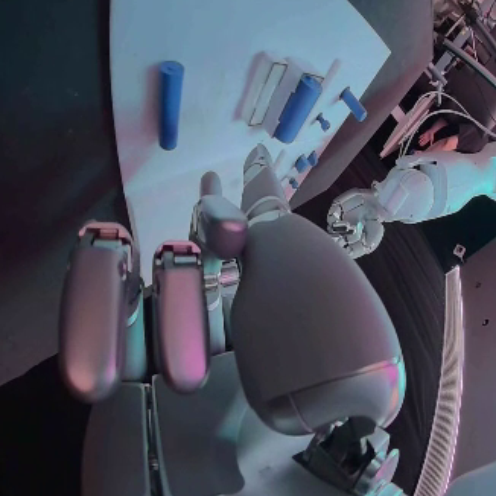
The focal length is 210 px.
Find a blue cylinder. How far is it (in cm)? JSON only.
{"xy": [171, 73], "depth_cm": 9.7}
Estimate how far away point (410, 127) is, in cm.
127.7
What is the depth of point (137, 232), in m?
0.206
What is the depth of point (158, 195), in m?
0.190
